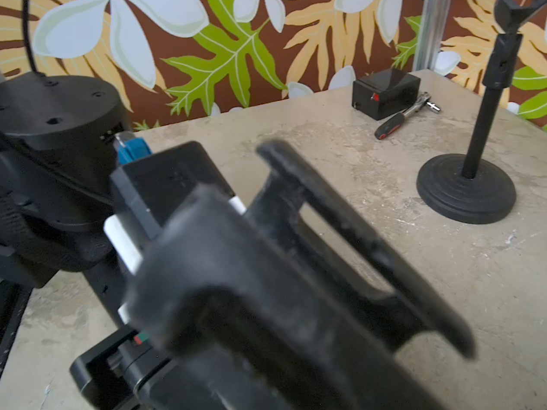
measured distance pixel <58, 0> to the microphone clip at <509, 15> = 57 cm
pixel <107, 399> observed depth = 14 cm
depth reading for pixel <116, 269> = 18 cm
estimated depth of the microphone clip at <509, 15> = 21 cm
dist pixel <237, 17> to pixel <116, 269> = 49 cm
